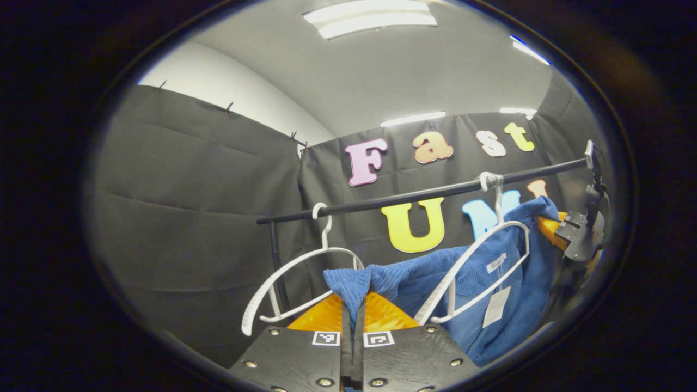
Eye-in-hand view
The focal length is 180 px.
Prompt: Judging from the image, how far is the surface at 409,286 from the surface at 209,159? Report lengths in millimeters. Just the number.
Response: 985

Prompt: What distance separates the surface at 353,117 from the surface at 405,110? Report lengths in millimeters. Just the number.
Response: 793

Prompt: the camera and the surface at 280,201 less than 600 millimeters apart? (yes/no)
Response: no

